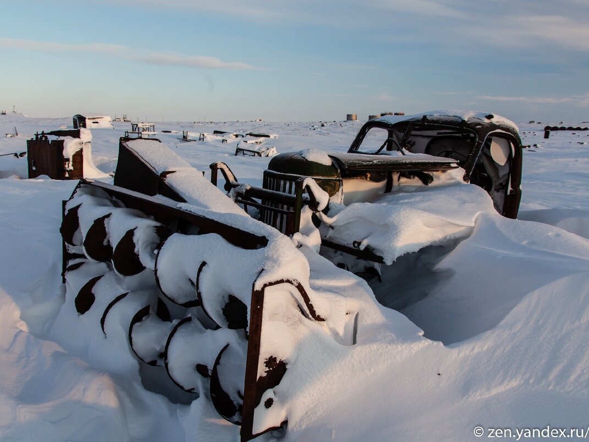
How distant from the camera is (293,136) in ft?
95.2

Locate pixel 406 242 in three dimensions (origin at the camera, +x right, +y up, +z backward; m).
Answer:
(0.77, -0.15, -2.97)

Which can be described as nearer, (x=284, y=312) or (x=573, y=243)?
(x=284, y=312)

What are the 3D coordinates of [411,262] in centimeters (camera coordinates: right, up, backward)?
(101, -36, -375)

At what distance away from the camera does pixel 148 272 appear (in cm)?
291

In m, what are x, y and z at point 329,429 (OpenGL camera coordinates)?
(0.15, -0.89, -1.85)

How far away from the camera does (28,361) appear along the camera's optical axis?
259 cm

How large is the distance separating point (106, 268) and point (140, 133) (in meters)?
17.8

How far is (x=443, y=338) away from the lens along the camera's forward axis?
2605mm

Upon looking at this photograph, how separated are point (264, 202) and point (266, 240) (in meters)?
1.86

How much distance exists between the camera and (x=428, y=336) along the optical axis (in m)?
2.69

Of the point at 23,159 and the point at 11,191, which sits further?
the point at 23,159

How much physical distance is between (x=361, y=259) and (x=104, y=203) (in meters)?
2.14

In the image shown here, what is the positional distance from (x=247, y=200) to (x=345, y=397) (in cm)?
225

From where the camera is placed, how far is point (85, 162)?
32.1 ft

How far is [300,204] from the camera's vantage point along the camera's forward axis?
10.0 ft

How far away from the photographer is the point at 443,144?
17.4ft

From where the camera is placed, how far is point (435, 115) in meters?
5.01

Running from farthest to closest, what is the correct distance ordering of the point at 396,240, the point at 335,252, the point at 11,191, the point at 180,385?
the point at 11,191 → the point at 335,252 → the point at 396,240 → the point at 180,385

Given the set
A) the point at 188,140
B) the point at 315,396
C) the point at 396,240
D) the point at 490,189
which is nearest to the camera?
the point at 315,396

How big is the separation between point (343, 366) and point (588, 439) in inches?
42.3

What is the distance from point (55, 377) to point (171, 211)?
1141 mm

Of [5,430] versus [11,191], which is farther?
[11,191]
